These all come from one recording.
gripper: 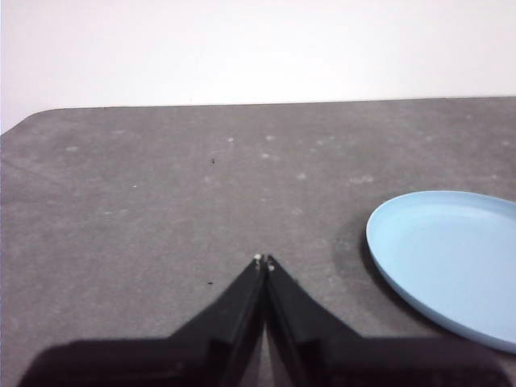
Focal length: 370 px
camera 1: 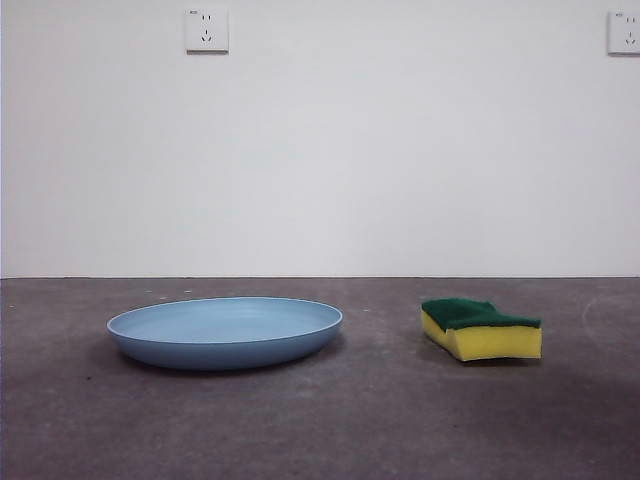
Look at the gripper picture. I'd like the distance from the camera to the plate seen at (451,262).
32.8 centimetres

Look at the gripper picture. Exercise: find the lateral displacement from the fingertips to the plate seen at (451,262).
right by 16.7 centimetres

